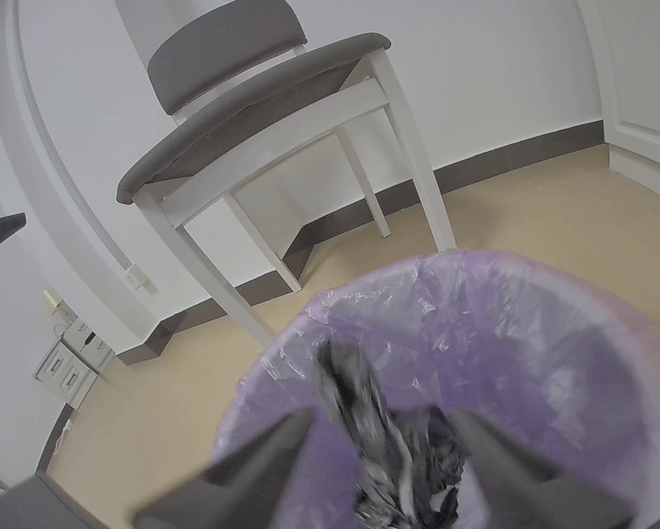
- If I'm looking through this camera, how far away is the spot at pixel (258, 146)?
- approximately 277 millimetres
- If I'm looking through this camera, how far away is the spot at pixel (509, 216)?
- approximately 506 millimetres
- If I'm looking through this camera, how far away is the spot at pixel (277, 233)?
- approximately 796 millimetres
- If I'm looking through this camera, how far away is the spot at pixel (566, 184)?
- approximately 472 millimetres
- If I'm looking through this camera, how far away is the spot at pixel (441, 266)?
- approximately 152 millimetres
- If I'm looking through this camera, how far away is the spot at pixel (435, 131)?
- approximately 689 millimetres
